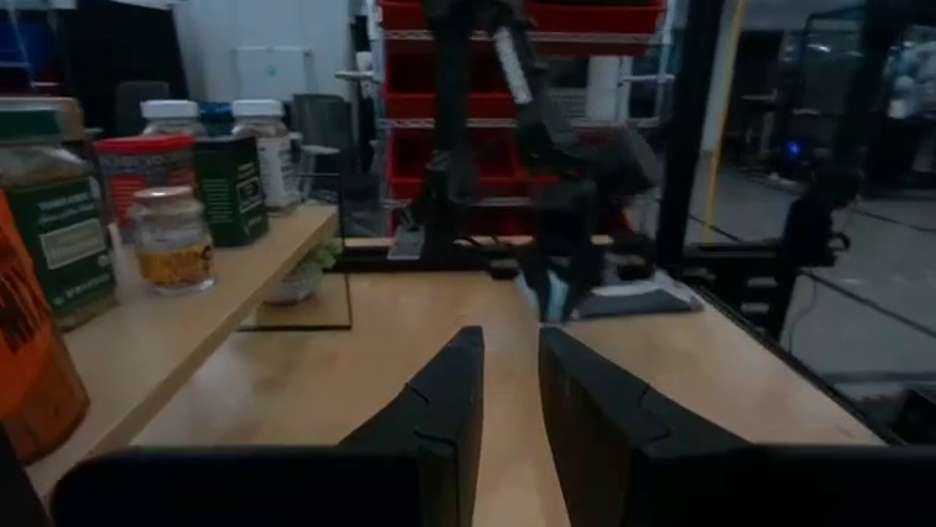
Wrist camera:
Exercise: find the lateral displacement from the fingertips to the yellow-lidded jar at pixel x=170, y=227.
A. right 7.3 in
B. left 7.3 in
B
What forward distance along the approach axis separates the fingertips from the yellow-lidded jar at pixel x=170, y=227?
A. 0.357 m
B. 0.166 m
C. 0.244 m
B
